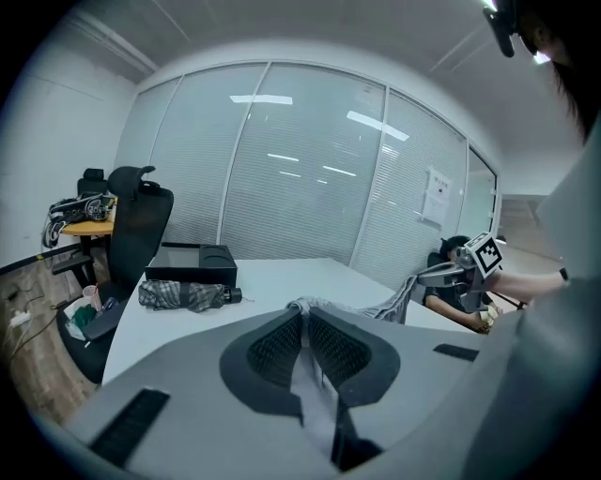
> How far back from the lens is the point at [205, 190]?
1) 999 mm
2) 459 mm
1
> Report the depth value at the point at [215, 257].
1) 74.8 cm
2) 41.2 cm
2
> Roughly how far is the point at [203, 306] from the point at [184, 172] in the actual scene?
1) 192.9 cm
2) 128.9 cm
2
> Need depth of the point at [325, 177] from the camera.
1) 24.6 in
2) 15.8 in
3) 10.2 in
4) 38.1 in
4
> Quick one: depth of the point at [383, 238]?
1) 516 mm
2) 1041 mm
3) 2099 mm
2
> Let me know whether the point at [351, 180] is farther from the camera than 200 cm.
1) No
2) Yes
1
